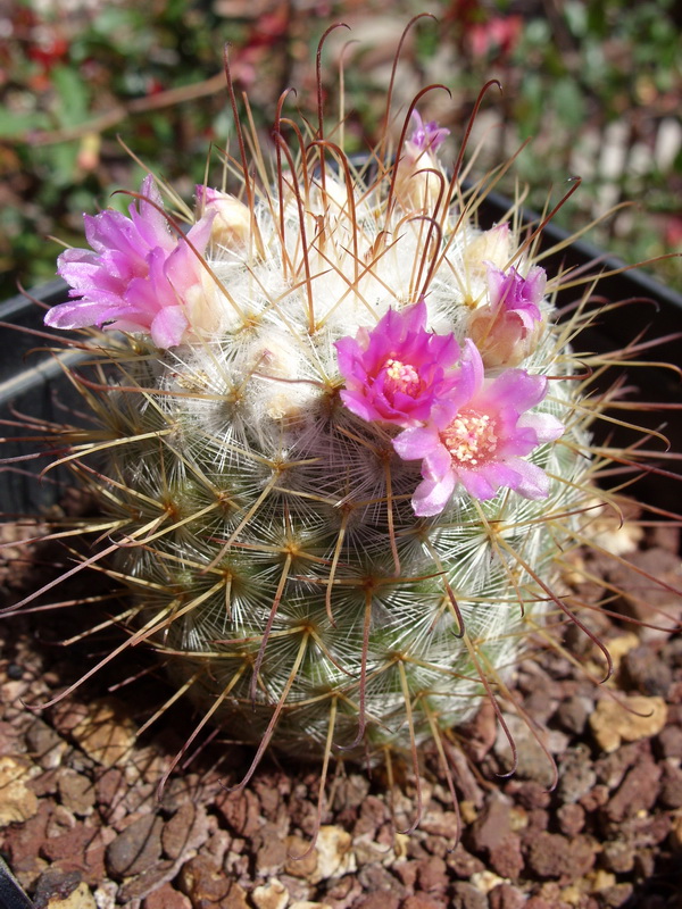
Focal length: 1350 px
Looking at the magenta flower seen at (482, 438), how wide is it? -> Looks like 18 mm.
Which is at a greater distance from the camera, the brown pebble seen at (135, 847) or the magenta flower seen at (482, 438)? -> My answer is the brown pebble.
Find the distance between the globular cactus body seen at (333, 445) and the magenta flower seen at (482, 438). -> Around 16 mm.
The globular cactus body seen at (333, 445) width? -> 55 mm or so.
